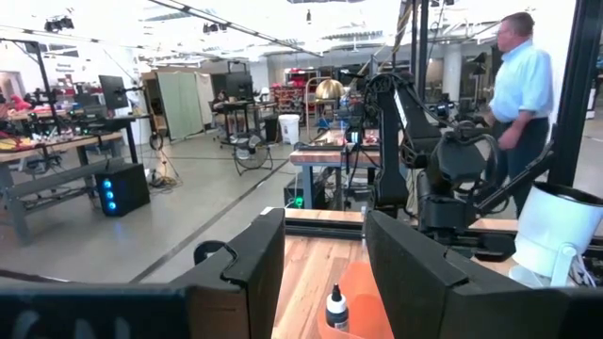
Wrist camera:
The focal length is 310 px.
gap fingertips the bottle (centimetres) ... 34.7
